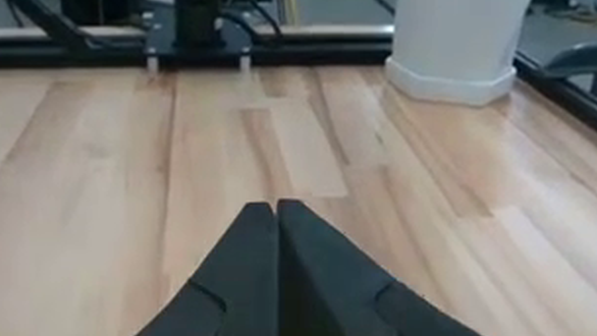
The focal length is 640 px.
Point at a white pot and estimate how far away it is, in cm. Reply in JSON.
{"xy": [464, 0], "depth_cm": 59.7}
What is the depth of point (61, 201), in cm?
46.9
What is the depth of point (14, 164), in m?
0.526
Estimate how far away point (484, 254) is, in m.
0.405
